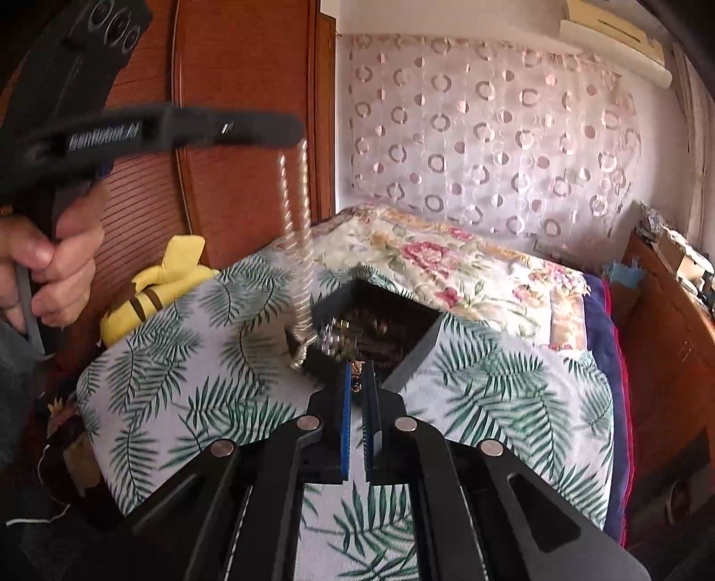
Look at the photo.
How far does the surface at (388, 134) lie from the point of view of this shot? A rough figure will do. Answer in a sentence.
From the lens, the surface at (388, 134) is about 1888 millimeters away.
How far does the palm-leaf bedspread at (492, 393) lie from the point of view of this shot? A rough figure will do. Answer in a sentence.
From the lens, the palm-leaf bedspread at (492, 393) is about 276 millimeters away.
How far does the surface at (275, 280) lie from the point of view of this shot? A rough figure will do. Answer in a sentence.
From the lens, the surface at (275, 280) is about 469 millimeters away.
